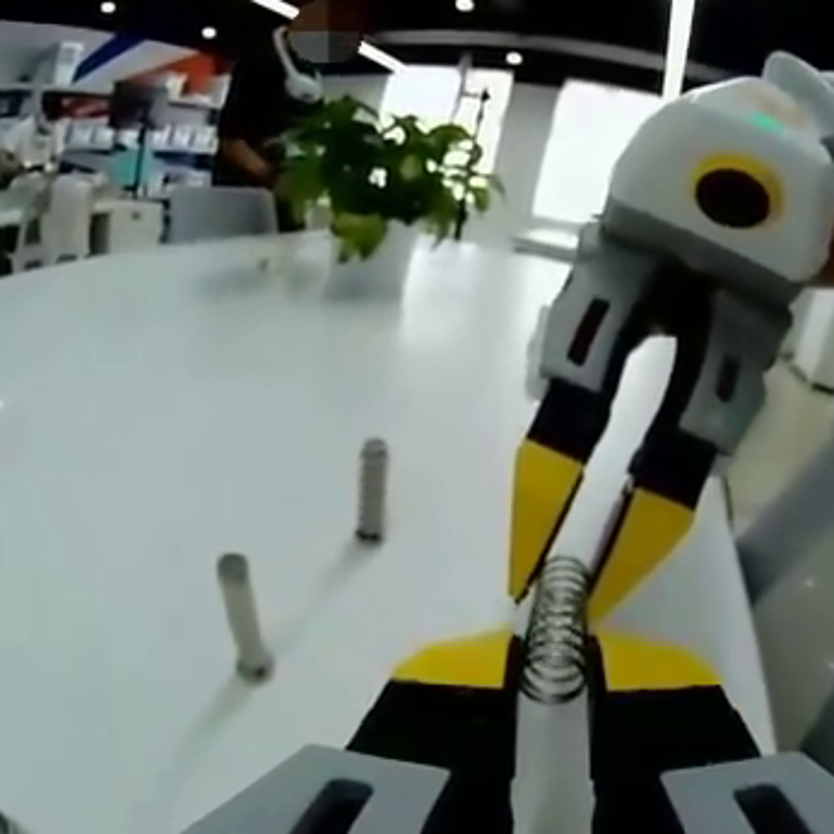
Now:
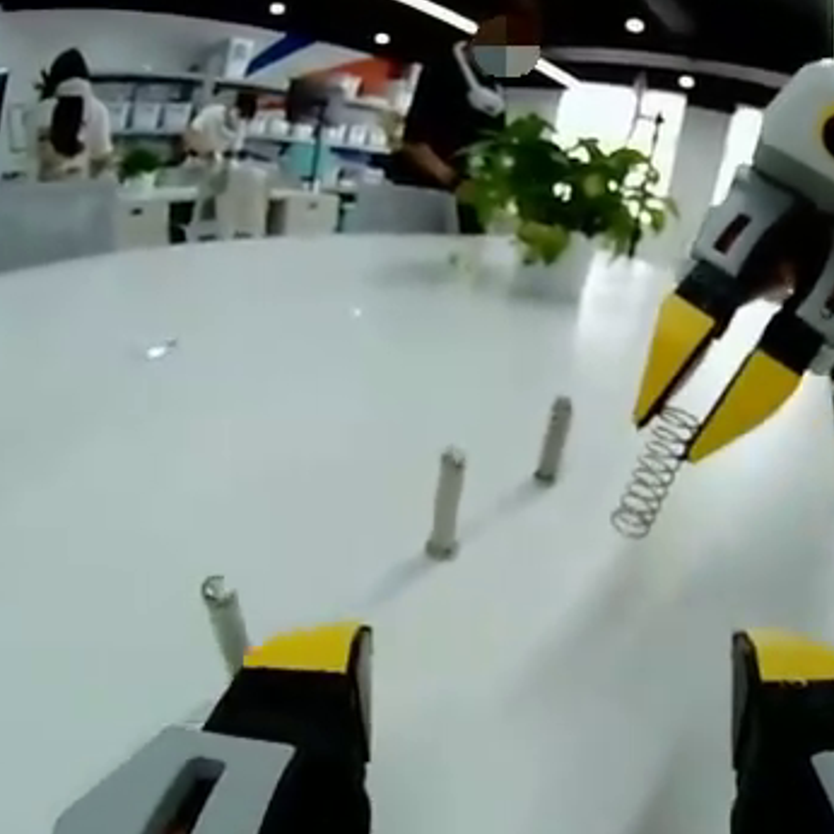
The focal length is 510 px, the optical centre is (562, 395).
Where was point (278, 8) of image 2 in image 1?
[109, 7]
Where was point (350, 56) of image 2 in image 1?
[177, 53]
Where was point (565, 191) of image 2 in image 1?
[380, 176]
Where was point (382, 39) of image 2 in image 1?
[208, 33]
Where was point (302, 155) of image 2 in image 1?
[126, 162]
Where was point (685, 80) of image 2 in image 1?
[513, 57]
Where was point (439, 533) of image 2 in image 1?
[246, 652]
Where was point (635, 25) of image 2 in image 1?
[464, 4]
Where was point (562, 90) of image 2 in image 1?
[388, 75]
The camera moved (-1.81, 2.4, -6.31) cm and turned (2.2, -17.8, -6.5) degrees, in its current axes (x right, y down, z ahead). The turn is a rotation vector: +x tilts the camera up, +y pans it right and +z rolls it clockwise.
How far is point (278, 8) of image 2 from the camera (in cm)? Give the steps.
Match in image 1: (109, 7)
Lens distortion: too large to triangulate
Depth ≈ 325.1 cm
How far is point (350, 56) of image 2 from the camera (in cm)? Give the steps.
Match in image 1: (177, 53)
Lens distortion: too large to triangulate
Depth ≈ 403.2 cm
